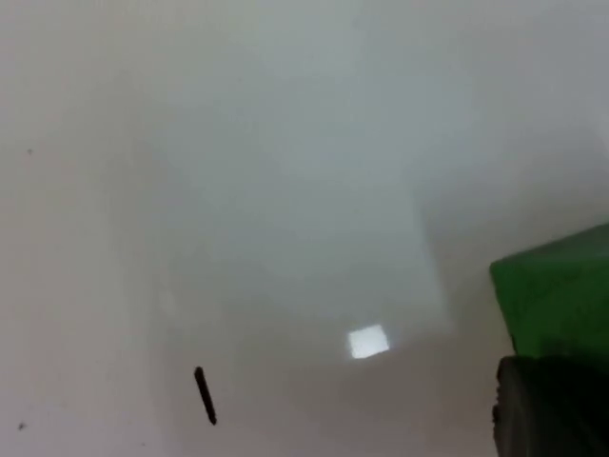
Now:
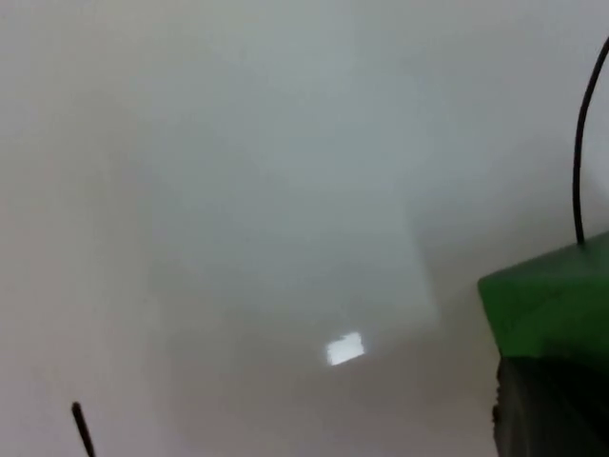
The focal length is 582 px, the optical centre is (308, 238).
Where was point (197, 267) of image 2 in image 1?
[304, 238]
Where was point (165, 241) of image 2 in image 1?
[273, 212]
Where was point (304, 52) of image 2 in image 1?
[410, 26]
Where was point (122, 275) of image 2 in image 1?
[233, 245]
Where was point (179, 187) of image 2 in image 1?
[287, 159]
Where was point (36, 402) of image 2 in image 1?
[152, 366]
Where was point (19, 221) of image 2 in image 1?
[136, 188]
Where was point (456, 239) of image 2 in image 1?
[557, 218]
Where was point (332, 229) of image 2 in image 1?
[435, 205]
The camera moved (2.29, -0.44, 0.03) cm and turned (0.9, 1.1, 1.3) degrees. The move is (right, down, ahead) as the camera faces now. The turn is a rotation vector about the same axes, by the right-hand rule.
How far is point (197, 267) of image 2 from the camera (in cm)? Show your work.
Match in image 1: (304, 238)
Lens distortion: small
Corrected for the turn = (304, 238) rotated by (-0.9, -1.1, -1.3) degrees = (293, 247)
Disparity in x = 293 − 197 = 96 px
Pixels from centre = 293 − 308 = -15 px
Depth = (focal length × move right − pixels from centre × move ahead) / disparity = (582 × 2.29 − (-15) × 0.03) / 96 = (1332.78 − (-0.45)) / 96 = 1333.23 / 96 = 13.9 cm
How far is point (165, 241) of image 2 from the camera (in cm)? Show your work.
Match in image 1: (273, 212)
Lens distortion: small
Corrected for the turn = (273, 212) rotated by (-0.9, -1.1, -1.3) degrees = (261, 222)
Disparity in x = 261 − 165 = 96 px
Pixels from centre = 261 − 308 = -47 px
Depth = (focal length × move right − pixels from centre × move ahead) / disparity = (582 × 2.29 − (-47) × 0.03) / 96 = (1332.78 − (-1.41)) / 96 = 1334.19 / 96 = 13.9 cm
